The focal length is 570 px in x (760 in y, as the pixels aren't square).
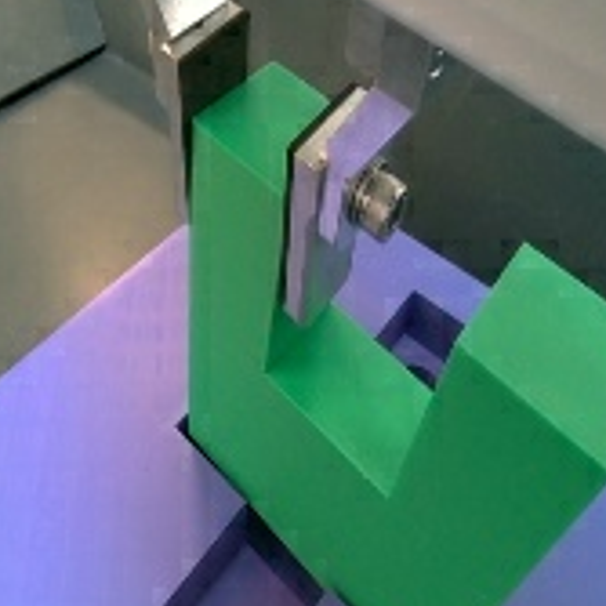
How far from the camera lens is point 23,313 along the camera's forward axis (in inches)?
11.66

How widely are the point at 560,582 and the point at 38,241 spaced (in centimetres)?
29.8

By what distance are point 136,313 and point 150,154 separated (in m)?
0.184

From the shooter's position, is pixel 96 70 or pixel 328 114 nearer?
pixel 328 114

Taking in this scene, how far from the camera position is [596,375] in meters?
0.110

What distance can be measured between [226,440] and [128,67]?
1.153 ft

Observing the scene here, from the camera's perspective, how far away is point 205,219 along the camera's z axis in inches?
5.66

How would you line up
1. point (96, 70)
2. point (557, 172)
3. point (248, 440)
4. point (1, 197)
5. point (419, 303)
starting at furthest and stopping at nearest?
point (96, 70)
point (1, 197)
point (557, 172)
point (419, 303)
point (248, 440)

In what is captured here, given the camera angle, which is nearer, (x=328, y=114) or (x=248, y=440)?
(x=328, y=114)

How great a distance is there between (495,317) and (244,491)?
0.103 meters

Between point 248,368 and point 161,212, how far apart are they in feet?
0.717

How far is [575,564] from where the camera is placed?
187 mm

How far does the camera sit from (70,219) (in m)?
0.344

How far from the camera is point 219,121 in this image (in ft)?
0.438

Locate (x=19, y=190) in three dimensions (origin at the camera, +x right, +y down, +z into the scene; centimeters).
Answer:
(-18.6, -5.6, 35.6)

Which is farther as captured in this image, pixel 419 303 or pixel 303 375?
pixel 419 303

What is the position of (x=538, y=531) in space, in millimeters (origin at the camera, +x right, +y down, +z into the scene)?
(45, 33, 112)

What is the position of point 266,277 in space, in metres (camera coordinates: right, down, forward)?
(-0.009, -0.004, 0.137)

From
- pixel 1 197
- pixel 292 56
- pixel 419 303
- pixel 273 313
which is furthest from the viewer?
pixel 292 56

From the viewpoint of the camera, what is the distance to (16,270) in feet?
1.032

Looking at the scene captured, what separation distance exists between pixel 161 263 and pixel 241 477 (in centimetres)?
9.6

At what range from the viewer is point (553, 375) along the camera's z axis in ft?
0.355

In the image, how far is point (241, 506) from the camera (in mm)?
185
